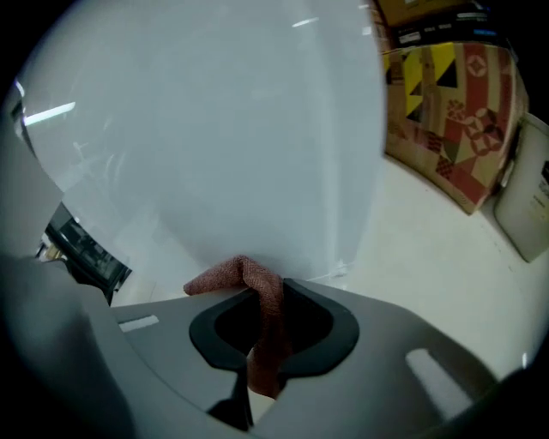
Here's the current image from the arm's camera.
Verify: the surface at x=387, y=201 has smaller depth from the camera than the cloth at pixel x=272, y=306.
Nope
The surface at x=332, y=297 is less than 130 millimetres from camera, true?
Yep
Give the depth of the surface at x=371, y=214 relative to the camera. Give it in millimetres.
219 millimetres
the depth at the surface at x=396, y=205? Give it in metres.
0.205 metres
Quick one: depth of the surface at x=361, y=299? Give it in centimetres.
6.3 centimetres
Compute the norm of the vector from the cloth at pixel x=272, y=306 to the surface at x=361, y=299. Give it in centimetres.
6.5 centimetres
